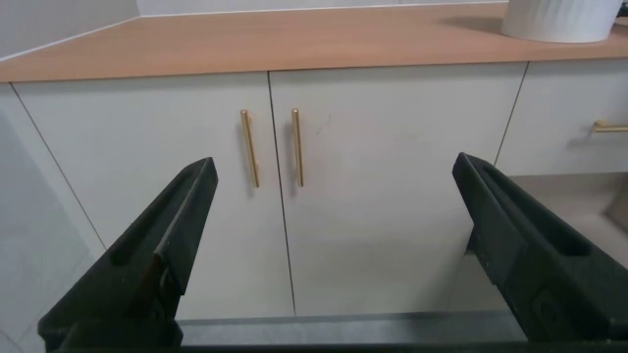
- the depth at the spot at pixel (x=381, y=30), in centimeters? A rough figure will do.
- Estimated at 62 cm.
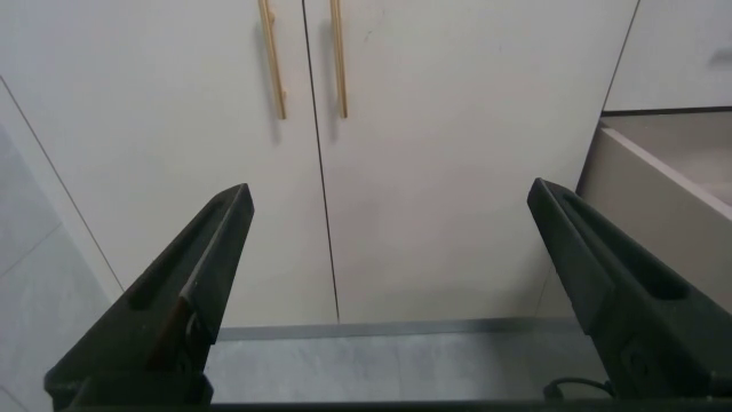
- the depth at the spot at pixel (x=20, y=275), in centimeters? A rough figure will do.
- Estimated at 53 cm.
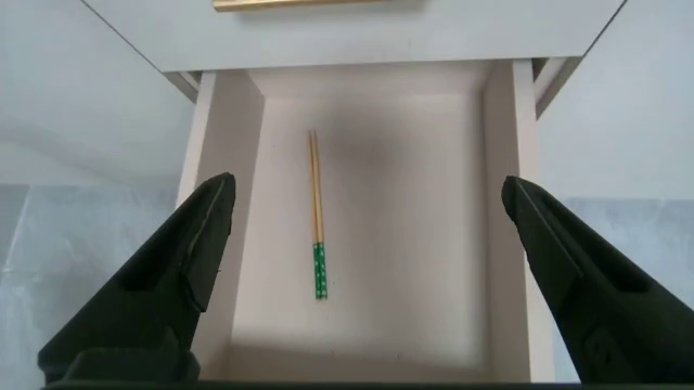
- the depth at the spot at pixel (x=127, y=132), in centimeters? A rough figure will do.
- Estimated at 48 cm.
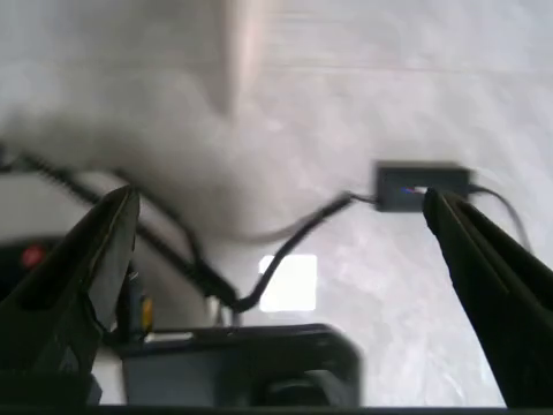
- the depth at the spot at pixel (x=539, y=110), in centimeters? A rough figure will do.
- Estimated at 86 cm.
